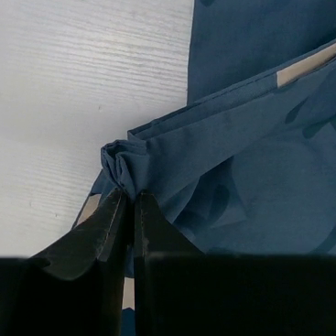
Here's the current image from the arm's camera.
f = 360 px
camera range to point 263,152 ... 30.3cm.
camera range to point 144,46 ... 28.4cm.
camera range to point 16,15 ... 27.2cm.
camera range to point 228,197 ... 30.3cm.
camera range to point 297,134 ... 30.2cm.
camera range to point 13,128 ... 28.9cm.
